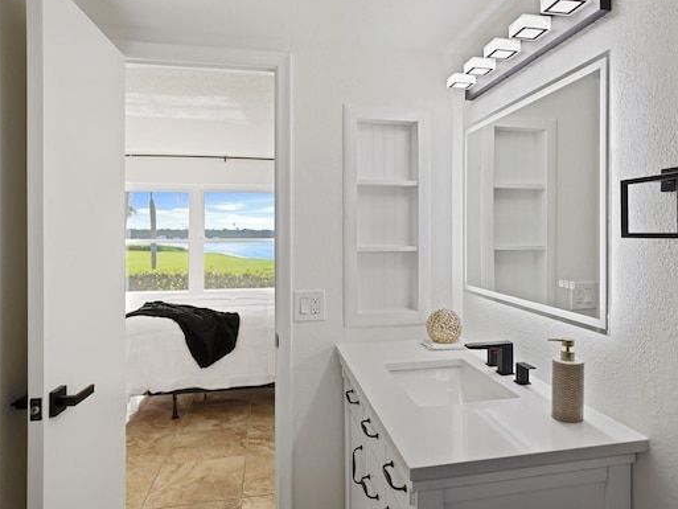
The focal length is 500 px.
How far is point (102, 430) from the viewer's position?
182cm

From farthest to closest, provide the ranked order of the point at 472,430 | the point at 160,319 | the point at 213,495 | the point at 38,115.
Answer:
the point at 160,319, the point at 213,495, the point at 38,115, the point at 472,430

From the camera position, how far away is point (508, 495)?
109 cm

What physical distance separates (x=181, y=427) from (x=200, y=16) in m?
2.90

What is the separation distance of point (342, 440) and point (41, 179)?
1535 mm

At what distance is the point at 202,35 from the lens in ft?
6.98

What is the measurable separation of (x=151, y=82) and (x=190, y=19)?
1537 mm

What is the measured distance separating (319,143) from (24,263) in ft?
3.83

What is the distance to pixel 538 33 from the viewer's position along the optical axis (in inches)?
59.3

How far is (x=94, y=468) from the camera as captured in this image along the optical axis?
5.75 feet

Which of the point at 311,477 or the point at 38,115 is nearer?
the point at 38,115

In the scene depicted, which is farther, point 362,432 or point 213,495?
point 213,495

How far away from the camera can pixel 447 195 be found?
7.50 feet

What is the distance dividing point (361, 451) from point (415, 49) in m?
1.70

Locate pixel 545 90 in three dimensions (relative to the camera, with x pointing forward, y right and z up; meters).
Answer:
(1.55, 0.66, 0.52)

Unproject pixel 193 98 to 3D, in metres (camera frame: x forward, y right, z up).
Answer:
(3.77, -1.07, 1.15)

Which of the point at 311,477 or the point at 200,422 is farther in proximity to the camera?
the point at 200,422

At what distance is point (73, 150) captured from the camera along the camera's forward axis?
63.5 inches

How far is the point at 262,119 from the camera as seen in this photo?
442 cm

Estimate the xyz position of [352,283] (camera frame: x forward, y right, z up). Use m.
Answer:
(2.19, 0.06, -0.13)

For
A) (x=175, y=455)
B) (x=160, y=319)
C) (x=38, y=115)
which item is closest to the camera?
(x=38, y=115)

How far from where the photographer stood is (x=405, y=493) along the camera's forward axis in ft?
3.79

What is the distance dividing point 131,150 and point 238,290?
6.75ft
